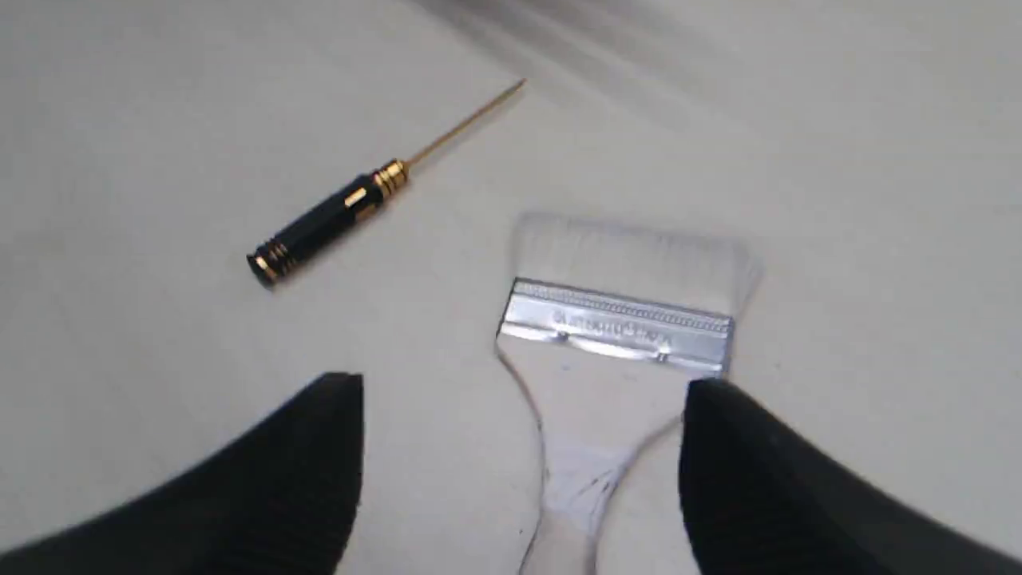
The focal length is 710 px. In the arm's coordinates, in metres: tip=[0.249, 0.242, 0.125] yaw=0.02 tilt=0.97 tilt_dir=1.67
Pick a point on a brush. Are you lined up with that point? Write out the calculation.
Brush: pixel (615, 323)
Spot straight below the gripper: below the image
Offset right in the image ~ 0.024 m
Offset up in the image ~ 0.104 m
Image right, in the arm's axes = (cos(yaw), sin(yaw)) = (cos(0.02), sin(0.02)) = (1.000, 0.020)
Image up, in the arm's axes = (-sin(yaw), cos(yaw)) = (-0.020, 1.000)
Move = offset right * image right + offset up * image up = 0.024 * (1.000, 0.020) + 0.104 * (-0.020, 1.000) = (0.022, 0.104) m
New position = tip + move = (0.249, 0.242) + (0.022, 0.104) = (0.271, 0.346) m
Length of the move = sqrt(0.022**2 + 0.104**2) = 0.106 m
Lined up (within 0.02 m)? 0.106 >= 0.02, so no
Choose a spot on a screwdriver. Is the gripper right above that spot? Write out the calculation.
Screwdriver: pixel (335, 216)
Spot straight below the gripper: below the image
Offset right in the image ~ -0.102 m
Offset up in the image ~ 0.159 m
Image right, in the arm's axes = (cos(yaw), sin(yaw)) = (cos(0.02), sin(0.02)) = (1.000, 0.020)
Image up, in the arm's axes = (-sin(yaw), cos(yaw)) = (-0.020, 1.000)
Move = offset right * image right + offset up * image up = -0.102 * (1.000, 0.020) + 0.159 * (-0.020, 1.000) = (-0.105, 0.157) m
New position = tip + move = (0.249, 0.242) + (-0.105, 0.157) = (0.144, 0.399) m
Length of the move = sqrt((-0.105)**2 + 0.157**2) = 0.189 m
Lined up (within 0.02 m)? 0.189 >= 0.02, so no
